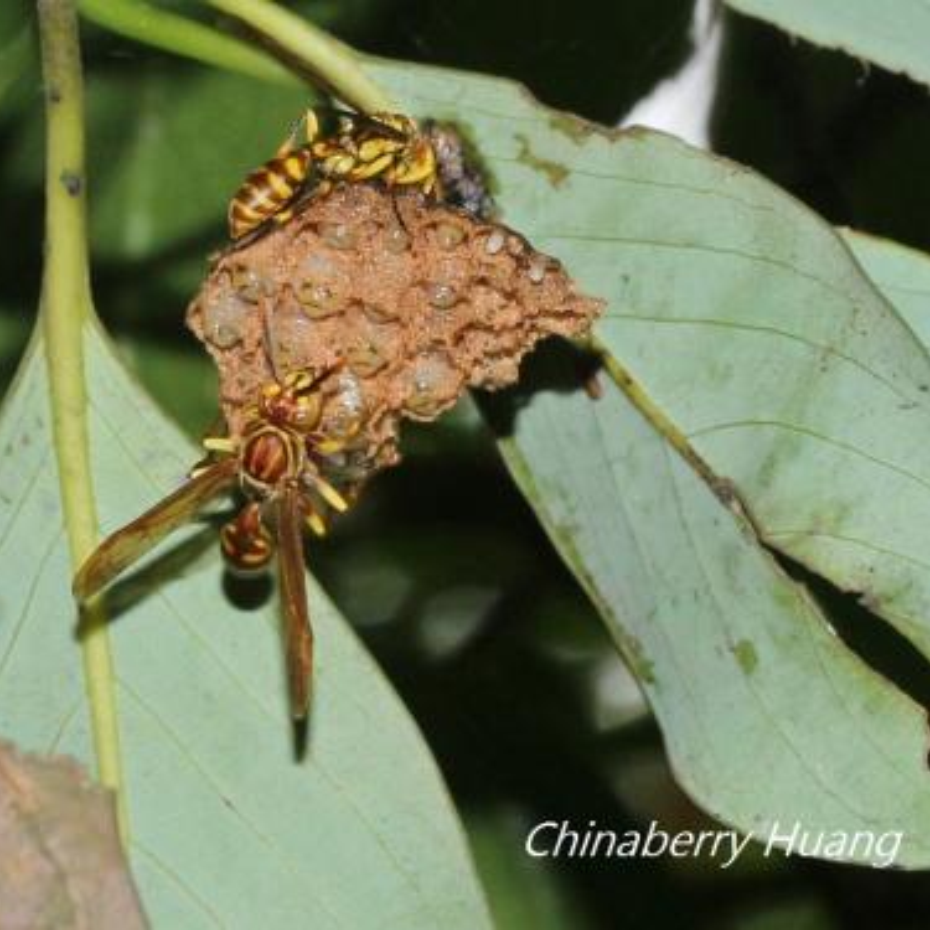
Input: Looking at this photo, would you say the spot at column 365, row 199 is nearer to the camera than the spot at column 611, row 8? Answer yes or no.
Output: yes
Input: How far away does the wasp at column 264, row 514 sit from the point where this was shot, in inches?
Output: The estimated depth of the wasp at column 264, row 514 from the camera is 9.3 inches.
Input: Along the viewing direction, how far away is the nest comb, in inches?
Output: The estimated depth of the nest comb from the camera is 9.2 inches.
